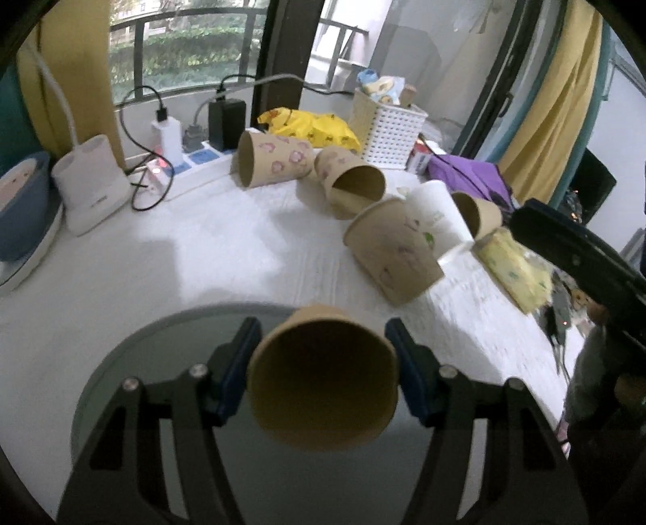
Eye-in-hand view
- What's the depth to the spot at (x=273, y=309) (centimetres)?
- 19.3 cm.
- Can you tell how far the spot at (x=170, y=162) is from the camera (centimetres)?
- 22.4 cm.
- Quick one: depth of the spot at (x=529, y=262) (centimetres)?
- 24.6 cm.
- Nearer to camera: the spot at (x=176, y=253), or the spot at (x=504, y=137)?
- The spot at (x=176, y=253).
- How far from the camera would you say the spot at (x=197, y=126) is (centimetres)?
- 25.3 cm.
